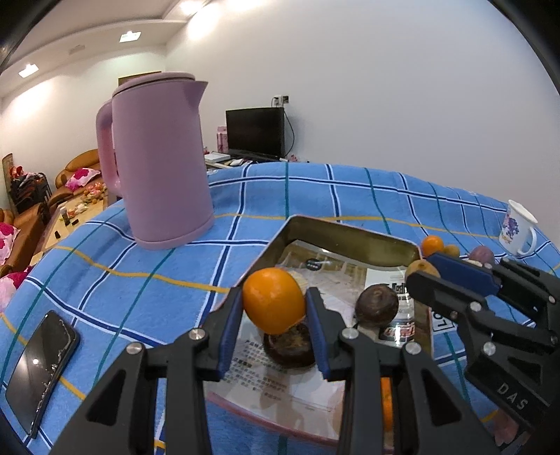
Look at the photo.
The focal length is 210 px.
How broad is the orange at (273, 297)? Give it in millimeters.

Somewhere near 33 mm.

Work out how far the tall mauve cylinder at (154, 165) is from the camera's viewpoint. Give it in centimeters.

About 21.5 cm.

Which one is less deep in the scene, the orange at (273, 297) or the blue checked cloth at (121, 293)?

The orange is nearer.

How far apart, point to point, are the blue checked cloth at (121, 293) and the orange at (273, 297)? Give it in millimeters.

I'd say 189 mm.

